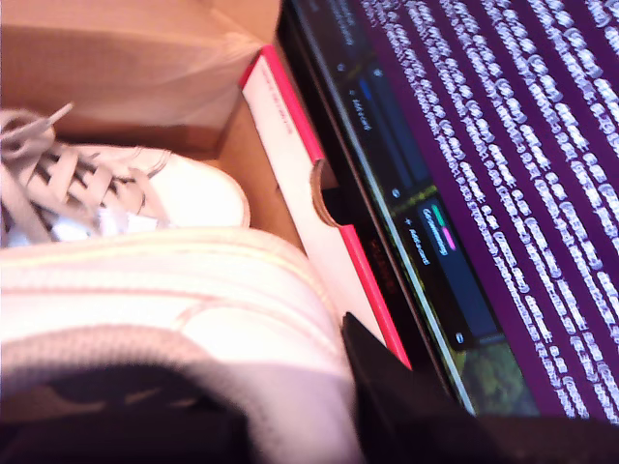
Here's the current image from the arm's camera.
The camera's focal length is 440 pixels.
Work out how much farther the point at 130,150 lies from the camera than the point at 122,75 does. [centimetres] Answer in JSON. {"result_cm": 3.6}
Please tell me the depth of the boxed sneaker at 184,192 as seen from the camera. [centimetres] Answer in JSON. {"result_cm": 27.2}
depth of the point at 195,71
[centimetres] Answer in JSON. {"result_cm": 25.8}
Give me the depth of the point at 484,196. [centimetres] Answer in JSON. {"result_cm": 20.3}
